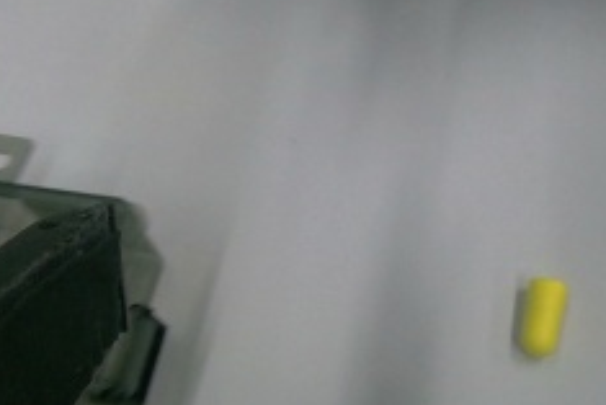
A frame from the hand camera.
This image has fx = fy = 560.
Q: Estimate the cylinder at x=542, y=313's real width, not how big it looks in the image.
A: 1.3cm
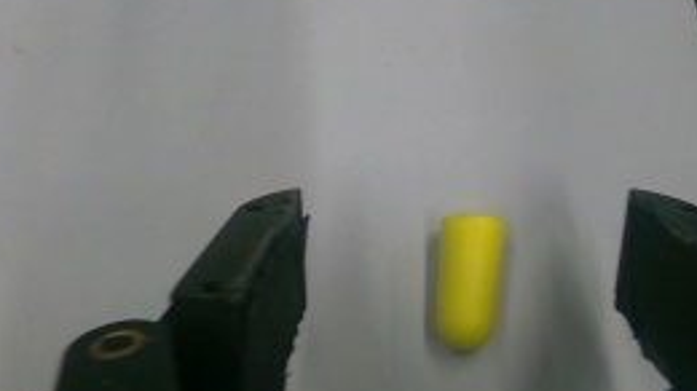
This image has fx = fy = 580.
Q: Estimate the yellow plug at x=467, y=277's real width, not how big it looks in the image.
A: 1.2cm
